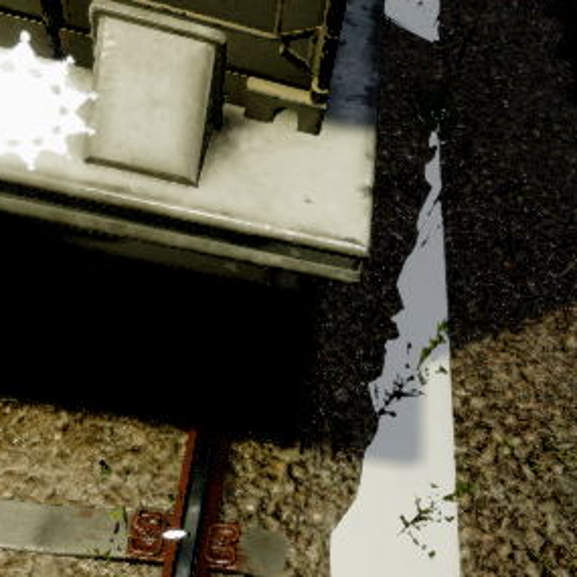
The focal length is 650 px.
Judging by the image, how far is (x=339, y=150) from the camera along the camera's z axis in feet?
6.57

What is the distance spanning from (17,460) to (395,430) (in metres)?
1.76

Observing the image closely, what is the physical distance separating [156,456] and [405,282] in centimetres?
183

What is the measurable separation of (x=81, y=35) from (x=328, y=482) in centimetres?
199

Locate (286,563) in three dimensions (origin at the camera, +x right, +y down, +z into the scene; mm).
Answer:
(-13, 1203, 2668)

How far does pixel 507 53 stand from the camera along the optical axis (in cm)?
565

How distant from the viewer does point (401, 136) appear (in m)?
4.81

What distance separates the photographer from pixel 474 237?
4.19 metres

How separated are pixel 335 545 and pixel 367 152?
5.65 feet

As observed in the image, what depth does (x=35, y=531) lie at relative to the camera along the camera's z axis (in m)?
2.64

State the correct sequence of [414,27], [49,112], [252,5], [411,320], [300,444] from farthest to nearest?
[414,27] > [411,320] > [300,444] > [252,5] > [49,112]

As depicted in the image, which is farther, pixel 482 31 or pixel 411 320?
pixel 482 31

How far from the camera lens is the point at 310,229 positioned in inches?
69.7

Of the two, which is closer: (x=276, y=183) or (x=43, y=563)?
(x=276, y=183)

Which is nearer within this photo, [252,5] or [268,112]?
[252,5]

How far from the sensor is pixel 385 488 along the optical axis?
9.87 ft

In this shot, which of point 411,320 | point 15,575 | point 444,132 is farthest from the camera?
point 444,132

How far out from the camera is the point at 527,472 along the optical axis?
9.94ft

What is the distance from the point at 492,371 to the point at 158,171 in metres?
2.33

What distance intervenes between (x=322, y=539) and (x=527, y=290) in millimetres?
2035

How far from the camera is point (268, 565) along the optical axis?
2630mm

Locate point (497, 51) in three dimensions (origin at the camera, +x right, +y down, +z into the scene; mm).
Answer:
(1733, -1861, 5662)

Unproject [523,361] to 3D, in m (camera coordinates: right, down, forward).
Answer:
(1.32, 0.41, 3.51)
